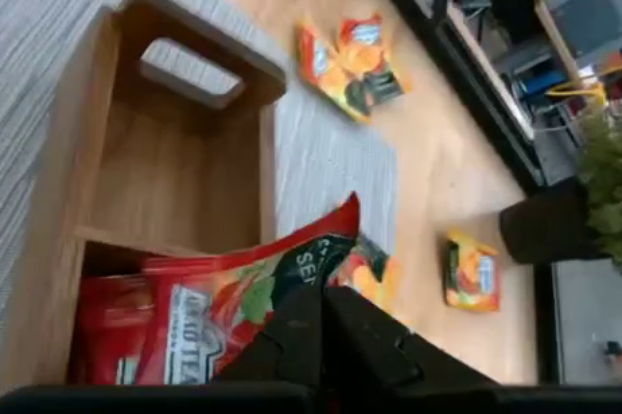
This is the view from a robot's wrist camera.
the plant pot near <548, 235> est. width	3.2 inches
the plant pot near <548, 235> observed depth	16.8 inches
